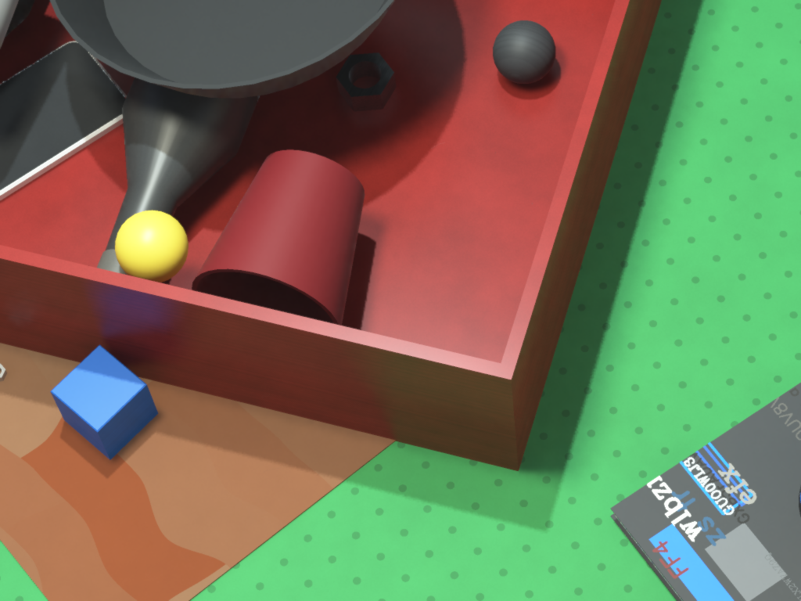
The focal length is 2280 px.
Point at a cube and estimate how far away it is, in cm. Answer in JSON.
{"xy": [105, 401], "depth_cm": 132.0}
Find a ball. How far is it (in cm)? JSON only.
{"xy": [152, 246], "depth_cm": 131.3}
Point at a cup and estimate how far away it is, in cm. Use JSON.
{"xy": [289, 239], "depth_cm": 130.8}
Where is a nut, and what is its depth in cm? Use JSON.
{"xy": [361, 70], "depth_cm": 145.4}
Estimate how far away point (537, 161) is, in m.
1.420
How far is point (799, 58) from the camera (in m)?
1.445
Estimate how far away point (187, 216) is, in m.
1.421
